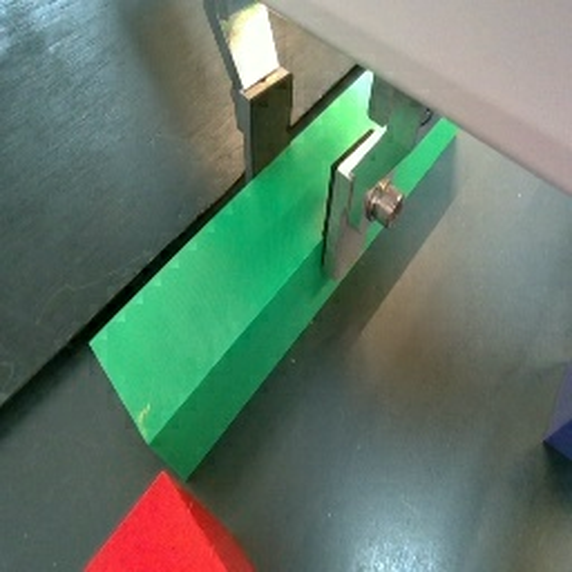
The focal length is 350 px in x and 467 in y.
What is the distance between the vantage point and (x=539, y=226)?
168 millimetres

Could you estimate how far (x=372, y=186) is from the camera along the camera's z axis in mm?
122

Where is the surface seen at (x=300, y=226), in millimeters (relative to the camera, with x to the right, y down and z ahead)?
(8, -17, 131)

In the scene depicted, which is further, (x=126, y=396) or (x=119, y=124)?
(x=119, y=124)

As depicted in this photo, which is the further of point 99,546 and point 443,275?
point 443,275

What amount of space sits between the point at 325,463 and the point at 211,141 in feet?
0.423

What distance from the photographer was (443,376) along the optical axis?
13.9 centimetres

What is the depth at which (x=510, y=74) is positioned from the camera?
0.053m

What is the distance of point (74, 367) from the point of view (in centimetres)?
15.4

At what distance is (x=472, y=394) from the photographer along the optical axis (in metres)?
0.135

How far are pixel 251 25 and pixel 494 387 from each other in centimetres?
14.0

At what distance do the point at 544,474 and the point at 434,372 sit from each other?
0.043 metres

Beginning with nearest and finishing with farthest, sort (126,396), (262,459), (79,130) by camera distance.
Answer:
1. (126,396)
2. (262,459)
3. (79,130)

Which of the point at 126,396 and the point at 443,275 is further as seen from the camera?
the point at 443,275

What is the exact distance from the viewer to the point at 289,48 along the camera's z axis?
203 millimetres

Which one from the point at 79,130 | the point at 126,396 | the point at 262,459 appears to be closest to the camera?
the point at 126,396

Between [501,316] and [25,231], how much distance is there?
203 mm

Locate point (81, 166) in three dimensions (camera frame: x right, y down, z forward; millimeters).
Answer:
(-88, -41, 154)

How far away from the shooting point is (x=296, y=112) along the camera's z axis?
0.673 ft

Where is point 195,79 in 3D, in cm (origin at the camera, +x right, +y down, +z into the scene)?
(-4.3, -8.0, 17.8)

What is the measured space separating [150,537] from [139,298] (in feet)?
0.276

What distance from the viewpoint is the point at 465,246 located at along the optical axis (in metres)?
0.166

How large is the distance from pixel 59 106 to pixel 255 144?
0.086 m
